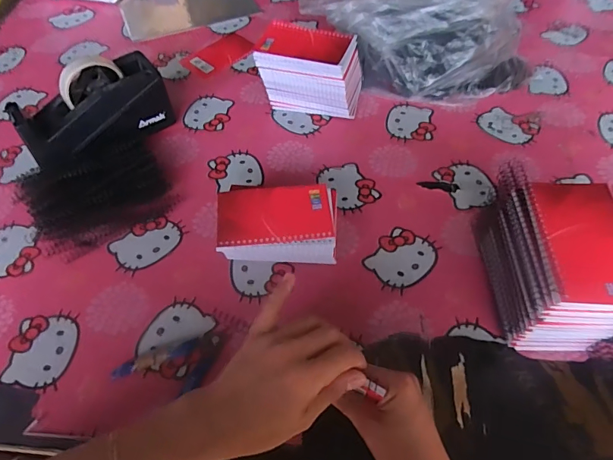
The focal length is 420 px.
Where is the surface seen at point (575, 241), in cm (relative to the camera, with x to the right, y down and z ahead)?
(24.2, 1.1, 38.1)

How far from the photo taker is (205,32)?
2.748ft

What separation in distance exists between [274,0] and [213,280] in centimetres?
67.9

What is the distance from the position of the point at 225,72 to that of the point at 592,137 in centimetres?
60.1

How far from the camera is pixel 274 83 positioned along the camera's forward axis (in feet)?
2.163

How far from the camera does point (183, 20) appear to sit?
3.225 ft

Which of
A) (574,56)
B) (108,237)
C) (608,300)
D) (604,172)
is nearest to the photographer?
(608,300)

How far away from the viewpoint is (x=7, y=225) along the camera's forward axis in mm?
563

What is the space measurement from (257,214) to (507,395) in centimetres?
32.2

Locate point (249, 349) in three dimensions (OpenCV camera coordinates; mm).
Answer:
(-46, 97, 344)

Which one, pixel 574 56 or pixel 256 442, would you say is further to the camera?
pixel 574 56

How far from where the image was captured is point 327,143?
64.4 cm

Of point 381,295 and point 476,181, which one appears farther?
point 476,181

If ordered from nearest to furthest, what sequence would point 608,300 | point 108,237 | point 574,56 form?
point 608,300, point 108,237, point 574,56

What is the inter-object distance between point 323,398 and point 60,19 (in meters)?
0.946

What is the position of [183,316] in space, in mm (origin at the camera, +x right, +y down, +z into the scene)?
(-140, 98, 481)

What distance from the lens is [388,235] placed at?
1.775 feet

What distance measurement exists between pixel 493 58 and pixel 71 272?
0.694 metres

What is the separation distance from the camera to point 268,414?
0.312m

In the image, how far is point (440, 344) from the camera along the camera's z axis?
17.98 inches

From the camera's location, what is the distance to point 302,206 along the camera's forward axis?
0.494 meters

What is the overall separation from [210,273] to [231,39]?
20.37 inches

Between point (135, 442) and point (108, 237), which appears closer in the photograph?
point (135, 442)
